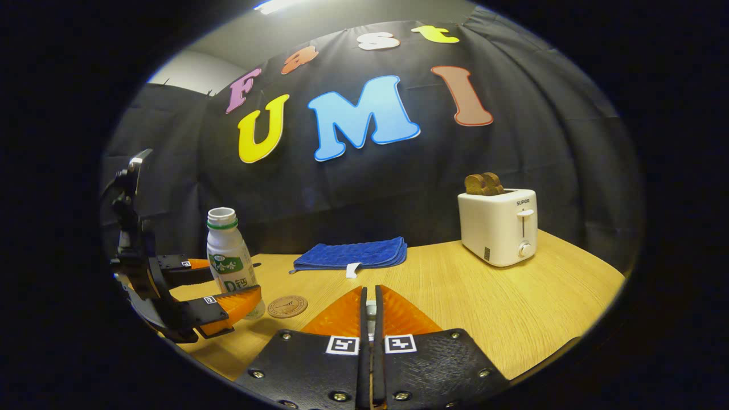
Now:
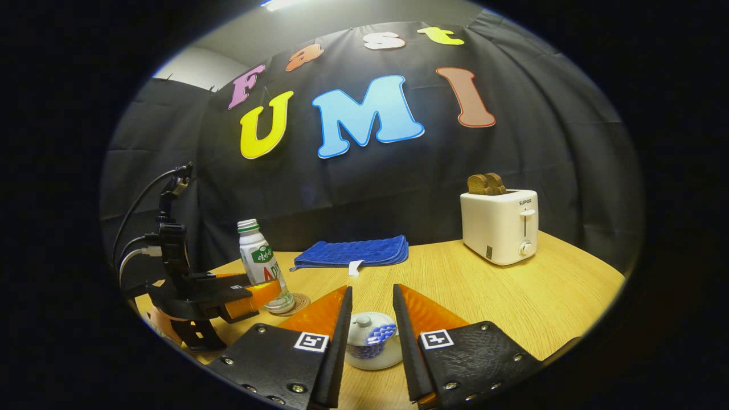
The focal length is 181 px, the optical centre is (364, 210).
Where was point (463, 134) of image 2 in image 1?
[460, 133]
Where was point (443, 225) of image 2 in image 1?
[442, 226]
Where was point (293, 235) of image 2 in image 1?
[292, 238]
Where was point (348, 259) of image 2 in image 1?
[346, 261]
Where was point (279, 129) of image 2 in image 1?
[276, 133]
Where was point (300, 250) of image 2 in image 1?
[300, 252]
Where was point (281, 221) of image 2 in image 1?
[280, 224]
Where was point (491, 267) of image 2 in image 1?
[489, 268]
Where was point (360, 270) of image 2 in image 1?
[357, 272]
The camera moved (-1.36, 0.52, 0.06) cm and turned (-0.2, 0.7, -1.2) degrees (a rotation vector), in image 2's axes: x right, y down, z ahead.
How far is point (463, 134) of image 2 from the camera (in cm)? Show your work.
In image 1: (460, 133)
Lens distortion: too large to triangulate
Depth by eye ≈ 47.7 cm
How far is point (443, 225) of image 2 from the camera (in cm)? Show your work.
In image 1: (442, 226)
Lens distortion: small
Without the rotation = (442, 226) rotated by (0.2, -0.7, 1.2) degrees = (439, 227)
Disparity in x = 439 − 443 = -4 px, too small to triangulate
Depth by eye ≈ 52.7 cm
